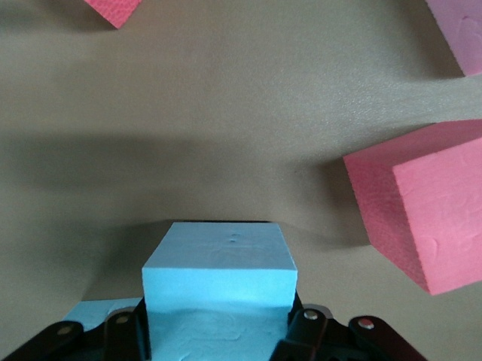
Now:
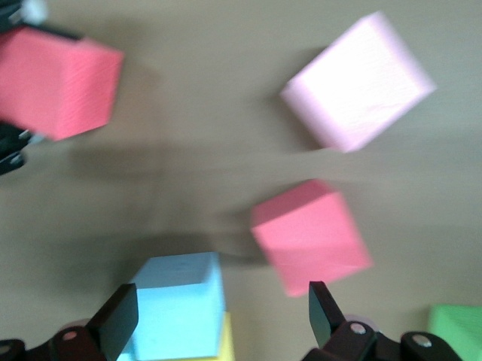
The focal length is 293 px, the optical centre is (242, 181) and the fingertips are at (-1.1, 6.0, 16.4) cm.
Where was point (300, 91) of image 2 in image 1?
out of view
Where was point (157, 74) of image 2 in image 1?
out of view
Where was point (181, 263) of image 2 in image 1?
[232, 235]
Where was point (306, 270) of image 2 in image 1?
[463, 250]
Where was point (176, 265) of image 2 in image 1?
[223, 236]
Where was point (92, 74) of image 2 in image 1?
out of view
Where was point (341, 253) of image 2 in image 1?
out of view
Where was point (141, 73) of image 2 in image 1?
out of view
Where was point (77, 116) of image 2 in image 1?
out of view
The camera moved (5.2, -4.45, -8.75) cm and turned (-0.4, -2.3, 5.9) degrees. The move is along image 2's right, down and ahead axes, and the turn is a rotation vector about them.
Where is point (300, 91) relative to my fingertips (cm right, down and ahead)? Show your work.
Match in image 1: out of view, so can't triangulate
Depth by eye ~ 18.3 cm
Right of the camera = (x - centre x) * depth / focal length = (300 - 242) * 18.3 / 293 = 3.6 cm
Down from the camera = (y - centre y) * depth / focal length = (91 - 181) * 18.3 / 293 = -5.6 cm
Offset = (right, down, depth) - fingertips = (3.6, -5.6, 18.3) - (-1.1, 6.0, 16.4) = (4.7, -11.6, 1.9) cm
Between the fingers? no
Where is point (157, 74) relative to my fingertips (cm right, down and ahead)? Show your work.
Match in image 1: out of view, so can't triangulate
Depth by eye ~ 24.1 cm
Right of the camera = (x - centre x) * depth / focal length = (157 - 242) * 24.1 / 293 = -7.0 cm
Down from the camera = (y - centre y) * depth / focal length = (74 - 181) * 24.1 / 293 = -8.8 cm
Offset = (right, down, depth) - fingertips = (-7.0, -8.8, 24.1) - (-1.1, 6.0, 16.4) = (-5.9, -14.8, 7.7) cm
Between the fingers? no
